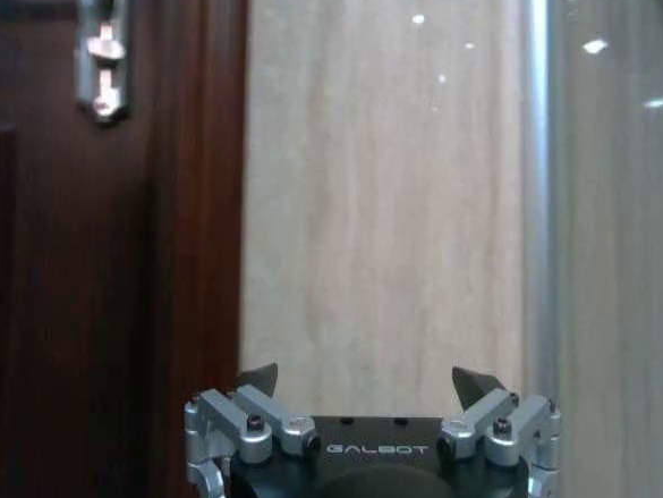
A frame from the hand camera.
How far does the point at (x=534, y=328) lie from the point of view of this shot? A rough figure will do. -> Depth: 60 centimetres.
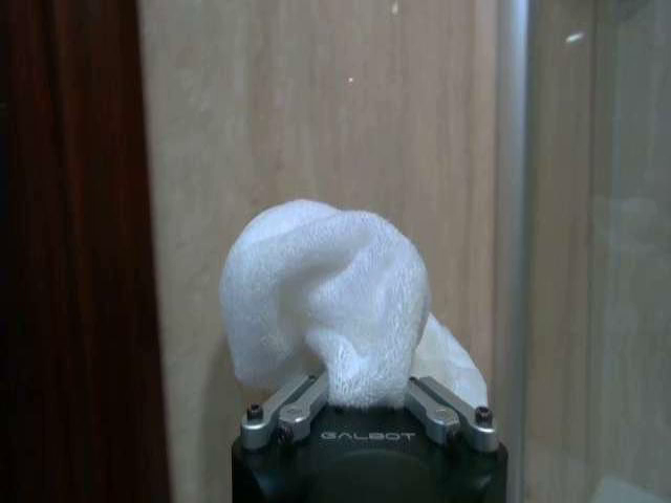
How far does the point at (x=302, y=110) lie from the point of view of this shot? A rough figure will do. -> Depth: 31 centimetres.
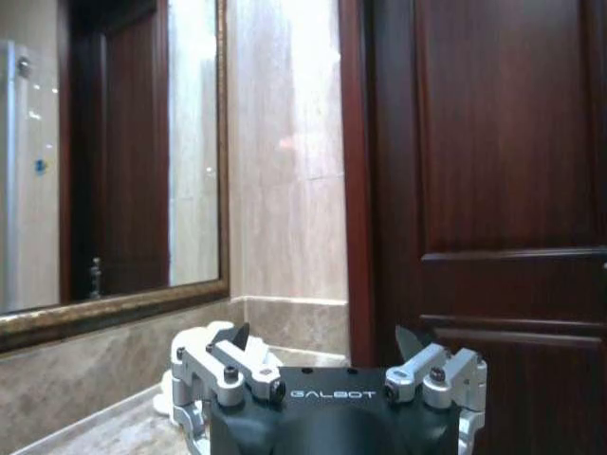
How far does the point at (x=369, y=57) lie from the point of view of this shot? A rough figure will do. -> Depth: 96 centimetres.
